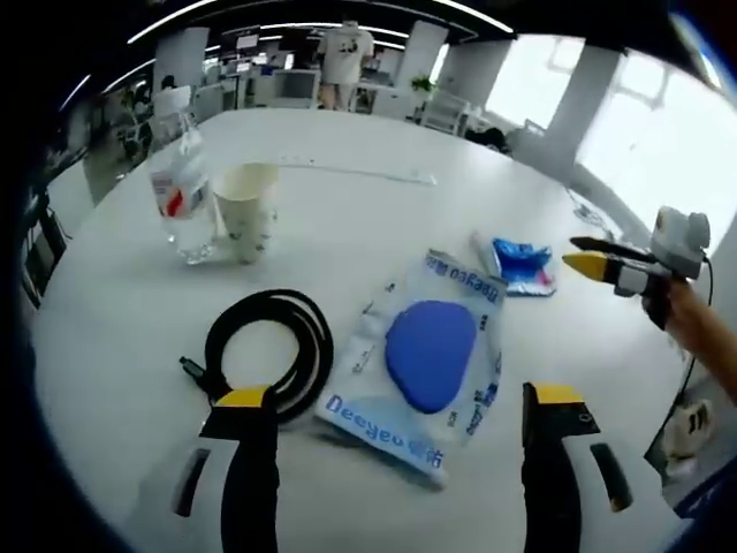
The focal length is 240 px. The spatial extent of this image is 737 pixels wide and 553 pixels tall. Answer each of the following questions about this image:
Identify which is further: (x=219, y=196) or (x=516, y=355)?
(x=516, y=355)

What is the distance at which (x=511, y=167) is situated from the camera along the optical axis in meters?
0.80

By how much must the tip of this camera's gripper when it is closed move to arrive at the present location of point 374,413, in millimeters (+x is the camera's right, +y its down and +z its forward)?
(-9, 39, 28)

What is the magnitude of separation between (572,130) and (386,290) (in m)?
2.95

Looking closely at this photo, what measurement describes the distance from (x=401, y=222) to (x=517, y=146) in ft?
3.78

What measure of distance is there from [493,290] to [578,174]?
8.448ft

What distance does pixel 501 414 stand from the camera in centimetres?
17.9

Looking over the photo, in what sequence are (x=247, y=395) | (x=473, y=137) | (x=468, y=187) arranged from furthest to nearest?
(x=473, y=137) → (x=468, y=187) → (x=247, y=395)

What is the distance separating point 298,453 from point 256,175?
23.6cm

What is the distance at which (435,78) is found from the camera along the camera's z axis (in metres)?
3.52

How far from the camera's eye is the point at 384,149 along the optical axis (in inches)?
20.36

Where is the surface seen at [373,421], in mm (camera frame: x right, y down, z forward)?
(-12, 93, 147)

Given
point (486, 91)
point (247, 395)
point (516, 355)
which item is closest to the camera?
point (247, 395)

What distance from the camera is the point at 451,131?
8.886 ft

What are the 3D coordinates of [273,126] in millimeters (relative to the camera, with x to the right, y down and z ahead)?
(-333, -443, 522)

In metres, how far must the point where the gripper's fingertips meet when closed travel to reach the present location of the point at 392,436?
0.06

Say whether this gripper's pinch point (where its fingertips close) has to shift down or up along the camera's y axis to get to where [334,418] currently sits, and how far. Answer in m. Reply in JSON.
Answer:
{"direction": "down", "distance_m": 0.032}

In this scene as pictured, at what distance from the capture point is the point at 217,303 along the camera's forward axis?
0.18 meters

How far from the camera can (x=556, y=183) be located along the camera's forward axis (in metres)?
0.99

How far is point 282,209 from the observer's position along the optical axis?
28.5cm

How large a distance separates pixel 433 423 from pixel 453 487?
2.26 inches

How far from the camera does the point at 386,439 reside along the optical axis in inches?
5.33

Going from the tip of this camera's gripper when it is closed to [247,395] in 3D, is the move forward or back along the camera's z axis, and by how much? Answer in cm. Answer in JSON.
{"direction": "back", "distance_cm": 4.2}

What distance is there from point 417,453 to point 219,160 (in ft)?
1.79

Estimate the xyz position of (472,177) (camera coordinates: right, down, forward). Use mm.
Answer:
(199, -260, 540)

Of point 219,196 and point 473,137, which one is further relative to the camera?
point 473,137

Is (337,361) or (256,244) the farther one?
(256,244)
